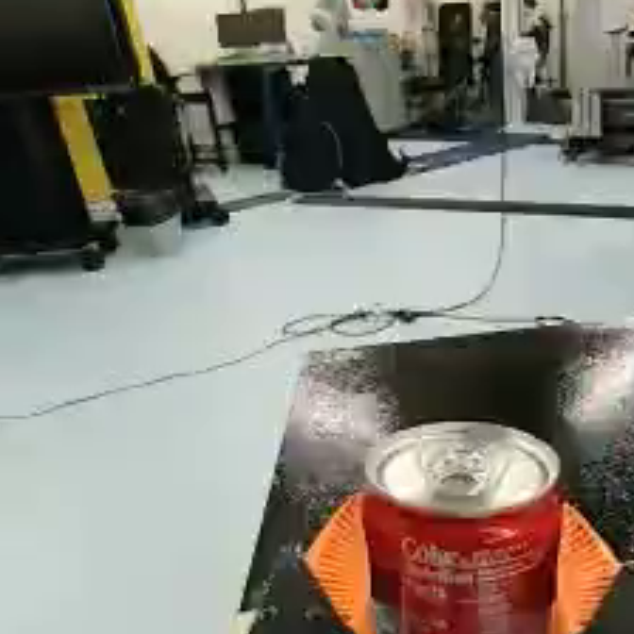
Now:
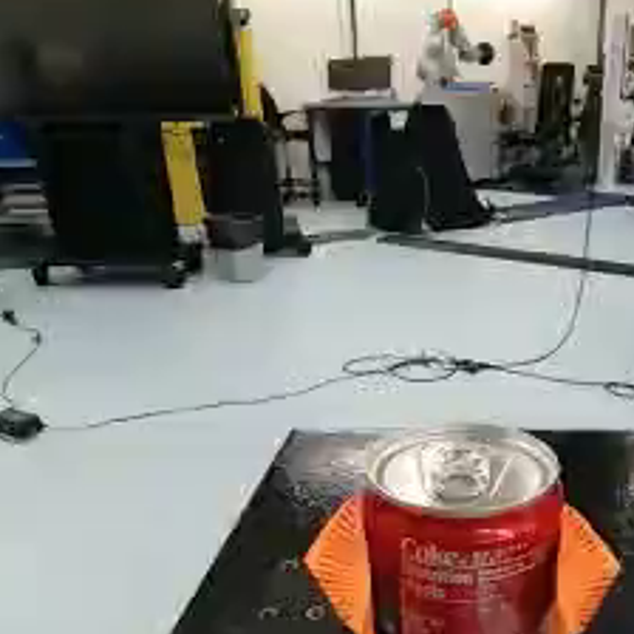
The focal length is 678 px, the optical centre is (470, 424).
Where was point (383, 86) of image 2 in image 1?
[277, 39]
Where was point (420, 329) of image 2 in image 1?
[351, 285]
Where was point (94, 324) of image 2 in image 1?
[16, 313]
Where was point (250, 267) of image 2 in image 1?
[168, 241]
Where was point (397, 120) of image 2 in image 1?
[297, 75]
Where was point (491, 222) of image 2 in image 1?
[406, 172]
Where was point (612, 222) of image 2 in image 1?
[525, 162]
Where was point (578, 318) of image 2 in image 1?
[504, 259]
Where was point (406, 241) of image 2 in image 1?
[322, 200]
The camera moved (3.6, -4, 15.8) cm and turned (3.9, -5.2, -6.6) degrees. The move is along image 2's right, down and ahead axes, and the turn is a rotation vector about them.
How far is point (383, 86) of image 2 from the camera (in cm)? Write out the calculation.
Match in image 1: (277, 39)
Lens distortion: small
Corrected for the turn = (277, 39) rotated by (-3.9, 5.2, 6.6) degrees = (388, 89)
Parallax in x = 388 - 383 = 5 px, too small to triangulate
Estimated depth ≈ 653.5 cm
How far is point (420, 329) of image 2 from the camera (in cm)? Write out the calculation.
Match in image 1: (351, 285)
Lens distortion: small
Corrected for the turn = (351, 285) rotated by (-3.9, 5.2, 6.6) degrees = (428, 325)
Parallax in x = 428 - 420 = 8 px, too small to triangulate
Estimated depth ≈ 329.0 cm
